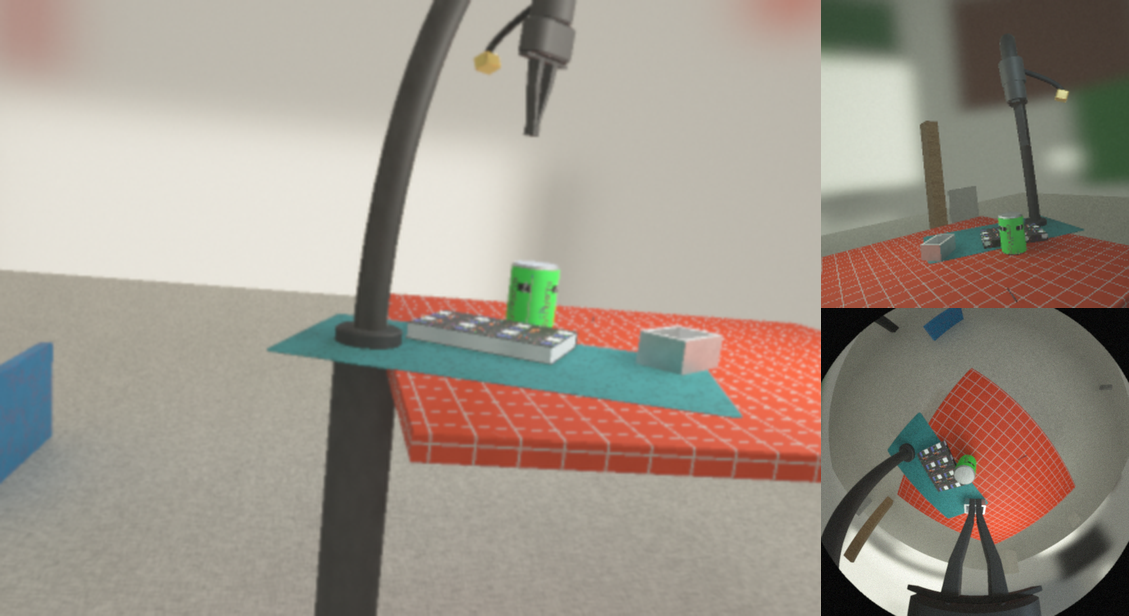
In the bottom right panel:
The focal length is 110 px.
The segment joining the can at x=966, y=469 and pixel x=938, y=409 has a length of 0.255 meters.
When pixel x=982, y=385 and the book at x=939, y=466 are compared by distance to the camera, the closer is pixel x=982, y=385.
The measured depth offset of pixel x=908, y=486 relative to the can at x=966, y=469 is 0.186 meters.
